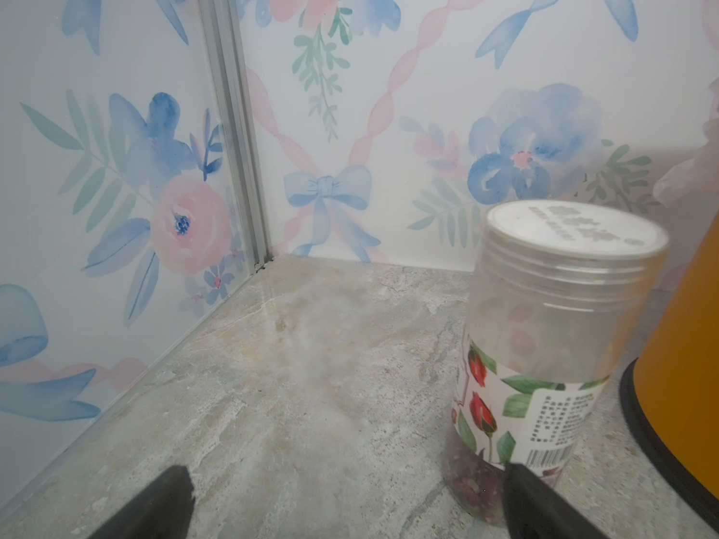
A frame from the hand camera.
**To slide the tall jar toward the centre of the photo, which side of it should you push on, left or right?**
right

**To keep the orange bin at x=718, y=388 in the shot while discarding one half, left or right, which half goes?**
left

